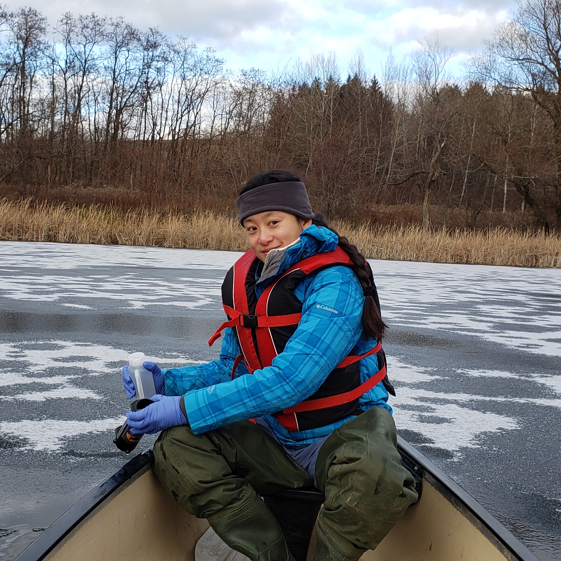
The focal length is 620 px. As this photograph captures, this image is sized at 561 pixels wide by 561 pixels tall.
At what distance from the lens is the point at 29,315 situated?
15.0ft

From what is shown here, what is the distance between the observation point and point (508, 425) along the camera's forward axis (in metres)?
2.50

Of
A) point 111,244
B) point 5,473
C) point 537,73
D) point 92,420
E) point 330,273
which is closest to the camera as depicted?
point 330,273

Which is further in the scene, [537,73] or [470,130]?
[470,130]

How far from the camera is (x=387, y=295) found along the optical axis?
6746 millimetres

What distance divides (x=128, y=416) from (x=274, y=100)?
23.0m

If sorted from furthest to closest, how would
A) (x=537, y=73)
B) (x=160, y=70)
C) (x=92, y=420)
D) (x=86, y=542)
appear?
(x=160, y=70)
(x=537, y=73)
(x=92, y=420)
(x=86, y=542)

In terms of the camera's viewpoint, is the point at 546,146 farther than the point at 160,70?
No

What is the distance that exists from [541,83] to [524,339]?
15833mm

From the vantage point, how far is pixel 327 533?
4.41 ft

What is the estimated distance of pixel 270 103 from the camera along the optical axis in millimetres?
23281

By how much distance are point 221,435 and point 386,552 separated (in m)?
0.52

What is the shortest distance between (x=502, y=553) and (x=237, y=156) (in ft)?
69.8

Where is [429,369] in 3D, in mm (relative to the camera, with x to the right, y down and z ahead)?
(840, 503, 3482)

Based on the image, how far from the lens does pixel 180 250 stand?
40.0 feet

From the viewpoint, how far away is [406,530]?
1524 millimetres

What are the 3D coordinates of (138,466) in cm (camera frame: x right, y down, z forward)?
(-32, 42, 140)

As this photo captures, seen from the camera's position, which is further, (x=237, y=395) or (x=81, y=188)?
(x=81, y=188)

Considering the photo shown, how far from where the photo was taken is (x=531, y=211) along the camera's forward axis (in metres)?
21.1

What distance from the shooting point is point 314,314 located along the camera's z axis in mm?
1419

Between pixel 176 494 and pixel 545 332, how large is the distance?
416 cm

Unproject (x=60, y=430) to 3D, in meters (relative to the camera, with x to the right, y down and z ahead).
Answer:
(-0.79, 0.54, 2.21)

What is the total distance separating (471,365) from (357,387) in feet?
7.67
